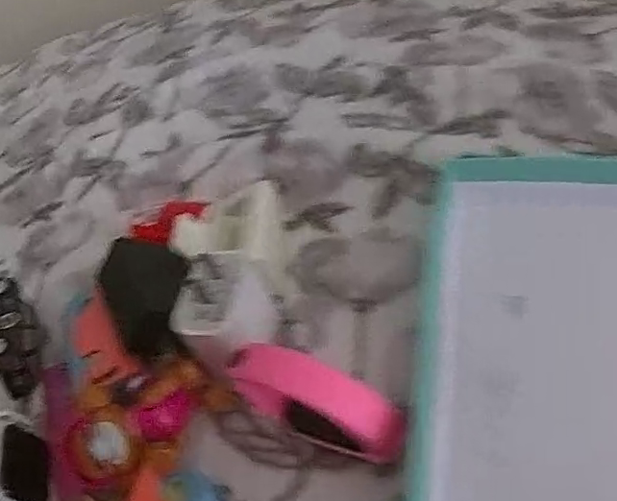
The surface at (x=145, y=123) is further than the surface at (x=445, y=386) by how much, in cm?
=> 20.3 centimeters.
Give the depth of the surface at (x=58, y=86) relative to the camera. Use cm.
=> 54.8 centimeters.
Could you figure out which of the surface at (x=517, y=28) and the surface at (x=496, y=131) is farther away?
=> The surface at (x=517, y=28).
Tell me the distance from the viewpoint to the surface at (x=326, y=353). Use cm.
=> 25.6 centimeters.
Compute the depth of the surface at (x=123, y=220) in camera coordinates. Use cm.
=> 36.3 centimeters.
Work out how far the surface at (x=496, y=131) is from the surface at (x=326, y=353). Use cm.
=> 16.3 centimeters.
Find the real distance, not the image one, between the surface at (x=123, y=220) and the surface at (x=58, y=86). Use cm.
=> 27.7 centimeters.
